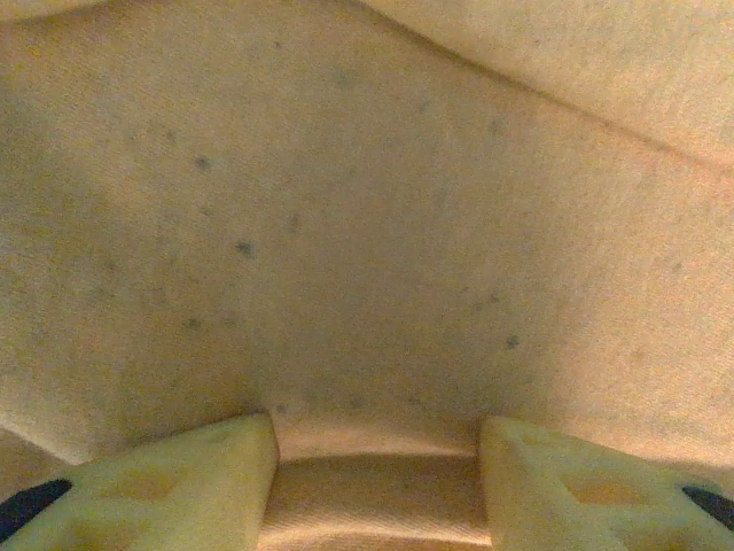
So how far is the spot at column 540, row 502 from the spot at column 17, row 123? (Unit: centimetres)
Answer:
10.1 cm
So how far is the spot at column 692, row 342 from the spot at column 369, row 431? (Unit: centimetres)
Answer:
6.8 cm
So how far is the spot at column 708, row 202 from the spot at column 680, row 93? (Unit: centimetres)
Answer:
2.1 cm
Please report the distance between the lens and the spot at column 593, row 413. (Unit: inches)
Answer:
3.7 in
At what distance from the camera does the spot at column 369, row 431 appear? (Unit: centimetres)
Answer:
8.9 cm
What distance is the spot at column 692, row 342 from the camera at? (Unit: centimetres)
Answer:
9.0 cm
